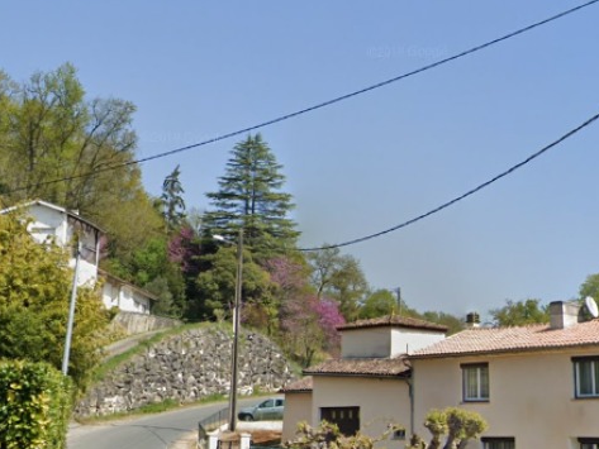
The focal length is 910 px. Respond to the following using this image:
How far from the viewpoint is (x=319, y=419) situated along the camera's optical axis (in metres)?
36.2

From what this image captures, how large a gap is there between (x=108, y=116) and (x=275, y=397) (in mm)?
22992

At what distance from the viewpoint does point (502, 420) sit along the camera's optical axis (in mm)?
30685

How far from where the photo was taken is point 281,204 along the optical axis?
252ft

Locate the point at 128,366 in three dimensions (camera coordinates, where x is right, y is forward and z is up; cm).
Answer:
(-916, 4826, -766)

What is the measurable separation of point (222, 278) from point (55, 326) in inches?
1434

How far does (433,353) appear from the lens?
3263 cm

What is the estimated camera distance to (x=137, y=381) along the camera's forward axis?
48661 mm

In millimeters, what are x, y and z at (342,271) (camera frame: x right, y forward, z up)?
(3531, 80569, -4068)

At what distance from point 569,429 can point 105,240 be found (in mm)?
41277

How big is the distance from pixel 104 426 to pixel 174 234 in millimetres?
38991

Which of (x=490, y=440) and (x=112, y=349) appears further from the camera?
(x=112, y=349)

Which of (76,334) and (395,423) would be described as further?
(395,423)

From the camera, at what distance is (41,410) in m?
9.97

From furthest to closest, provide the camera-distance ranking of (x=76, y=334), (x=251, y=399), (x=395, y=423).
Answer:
(x=251, y=399)
(x=395, y=423)
(x=76, y=334)

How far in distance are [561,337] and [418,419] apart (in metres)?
5.87

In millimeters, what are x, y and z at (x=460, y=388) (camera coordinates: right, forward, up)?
(5282, 32035, -5558)

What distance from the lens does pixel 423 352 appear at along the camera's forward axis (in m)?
33.5

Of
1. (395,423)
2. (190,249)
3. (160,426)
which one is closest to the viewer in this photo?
(395,423)

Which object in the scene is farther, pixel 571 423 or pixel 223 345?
pixel 223 345

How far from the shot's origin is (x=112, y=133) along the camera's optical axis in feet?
204

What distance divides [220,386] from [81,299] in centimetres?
2966

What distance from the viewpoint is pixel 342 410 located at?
116 ft
